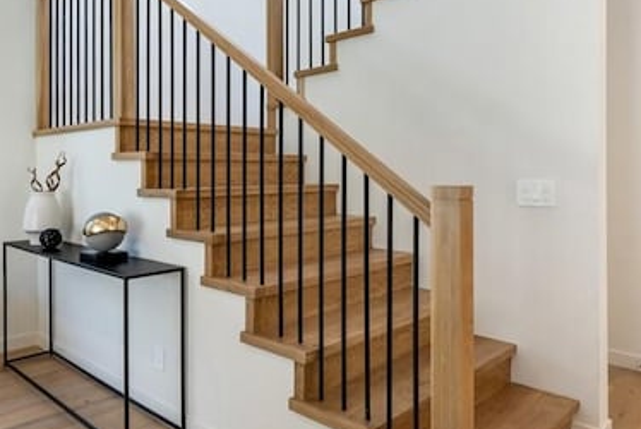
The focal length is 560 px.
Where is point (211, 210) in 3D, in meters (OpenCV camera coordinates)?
(-0.49, -0.02, 2.45)

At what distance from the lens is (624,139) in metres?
3.58

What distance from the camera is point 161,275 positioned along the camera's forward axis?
2.52 meters

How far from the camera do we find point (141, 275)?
86.7 inches

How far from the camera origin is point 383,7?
3104mm

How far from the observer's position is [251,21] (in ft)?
15.2

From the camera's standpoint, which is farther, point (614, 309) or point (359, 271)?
point (614, 309)

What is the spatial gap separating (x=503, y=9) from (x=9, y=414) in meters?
2.99

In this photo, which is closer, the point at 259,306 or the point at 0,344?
the point at 259,306

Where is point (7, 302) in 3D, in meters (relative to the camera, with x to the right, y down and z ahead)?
(-1.98, 0.56, 3.33)

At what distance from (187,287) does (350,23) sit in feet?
8.30

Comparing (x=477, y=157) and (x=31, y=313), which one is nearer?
(x=477, y=157)

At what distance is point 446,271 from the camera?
62.8 inches

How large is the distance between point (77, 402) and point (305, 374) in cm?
142

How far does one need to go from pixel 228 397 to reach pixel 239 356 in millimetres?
193

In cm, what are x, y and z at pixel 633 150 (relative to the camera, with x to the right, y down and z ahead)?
(183, -38, 354)

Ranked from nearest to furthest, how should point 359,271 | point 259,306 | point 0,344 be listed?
1. point 259,306
2. point 359,271
3. point 0,344

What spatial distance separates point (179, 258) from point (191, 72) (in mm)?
2170

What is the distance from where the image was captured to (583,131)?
2480 millimetres

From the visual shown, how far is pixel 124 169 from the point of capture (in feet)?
9.03

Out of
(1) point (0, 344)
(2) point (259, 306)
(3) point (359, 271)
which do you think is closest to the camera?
(2) point (259, 306)

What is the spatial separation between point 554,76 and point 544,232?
0.68 metres

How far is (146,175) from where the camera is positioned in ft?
8.68
